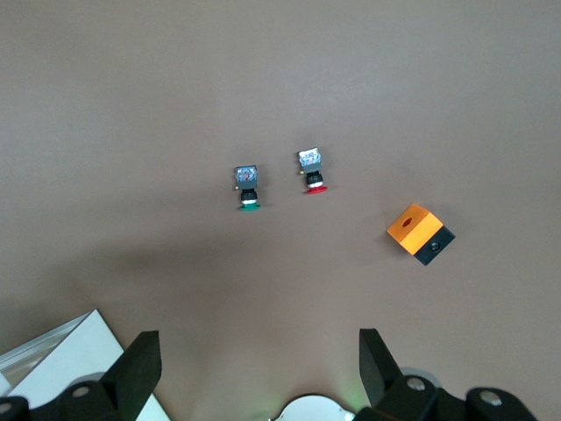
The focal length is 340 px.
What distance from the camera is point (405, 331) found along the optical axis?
0.698 metres

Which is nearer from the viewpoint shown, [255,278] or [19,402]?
[19,402]

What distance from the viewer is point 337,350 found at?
0.707m

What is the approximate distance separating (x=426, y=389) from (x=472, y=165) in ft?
2.010

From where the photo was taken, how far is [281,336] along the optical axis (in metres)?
0.697

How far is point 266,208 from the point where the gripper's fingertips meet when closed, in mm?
472

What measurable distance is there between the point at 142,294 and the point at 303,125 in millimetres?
450

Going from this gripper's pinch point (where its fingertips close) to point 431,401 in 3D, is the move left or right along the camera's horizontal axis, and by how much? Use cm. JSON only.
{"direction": "right", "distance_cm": 5.4}

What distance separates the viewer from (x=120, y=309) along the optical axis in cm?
67.6

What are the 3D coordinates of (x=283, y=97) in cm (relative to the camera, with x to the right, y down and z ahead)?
(0.2, -19.7, 58.4)

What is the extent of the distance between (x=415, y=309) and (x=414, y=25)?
0.525 metres

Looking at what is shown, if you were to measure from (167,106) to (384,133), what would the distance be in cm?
38.2

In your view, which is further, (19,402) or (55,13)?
(55,13)

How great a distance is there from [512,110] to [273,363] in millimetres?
667

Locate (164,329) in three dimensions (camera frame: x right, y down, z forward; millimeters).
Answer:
(-241, 239, 688)

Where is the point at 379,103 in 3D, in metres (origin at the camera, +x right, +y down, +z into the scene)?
(0.168, -0.189, 0.588)

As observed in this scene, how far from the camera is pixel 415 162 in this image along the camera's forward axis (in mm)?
613

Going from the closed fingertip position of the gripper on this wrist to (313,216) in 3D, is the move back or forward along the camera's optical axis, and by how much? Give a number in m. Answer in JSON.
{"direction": "forward", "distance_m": 0.471}

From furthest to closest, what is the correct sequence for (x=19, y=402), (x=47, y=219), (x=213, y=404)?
(x=213, y=404) → (x=47, y=219) → (x=19, y=402)

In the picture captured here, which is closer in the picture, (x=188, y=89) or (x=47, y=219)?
(x=188, y=89)

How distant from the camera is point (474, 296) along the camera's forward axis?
2.230 feet

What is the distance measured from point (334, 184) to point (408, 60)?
0.803ft

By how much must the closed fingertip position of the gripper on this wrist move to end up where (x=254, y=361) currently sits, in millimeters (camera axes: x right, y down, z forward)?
(-48, 255, 547)

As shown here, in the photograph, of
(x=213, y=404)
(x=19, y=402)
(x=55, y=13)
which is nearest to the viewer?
(x=19, y=402)

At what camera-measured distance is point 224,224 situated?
0.637m

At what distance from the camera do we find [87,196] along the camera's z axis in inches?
24.48

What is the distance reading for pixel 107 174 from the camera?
2.011 ft
